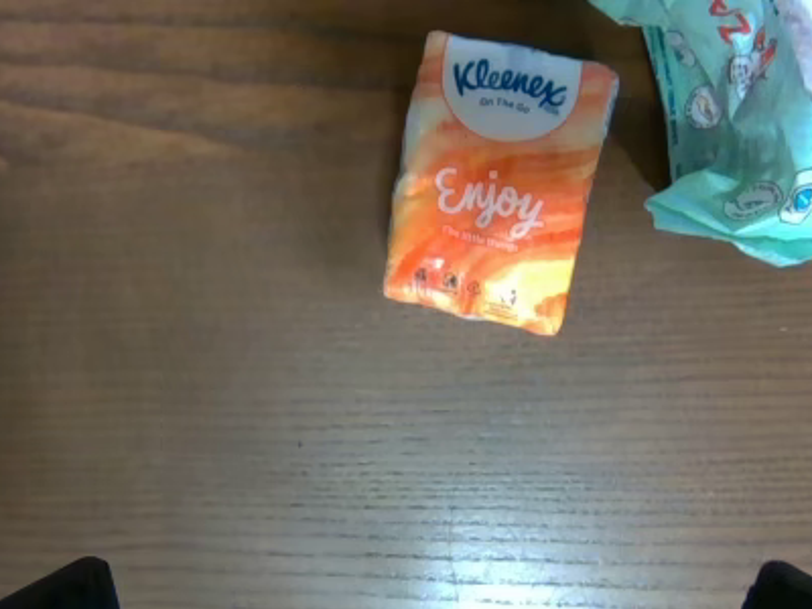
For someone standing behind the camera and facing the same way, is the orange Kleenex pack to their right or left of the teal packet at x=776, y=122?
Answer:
left
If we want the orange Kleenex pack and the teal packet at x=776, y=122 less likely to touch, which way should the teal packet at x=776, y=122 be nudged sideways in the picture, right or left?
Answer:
right
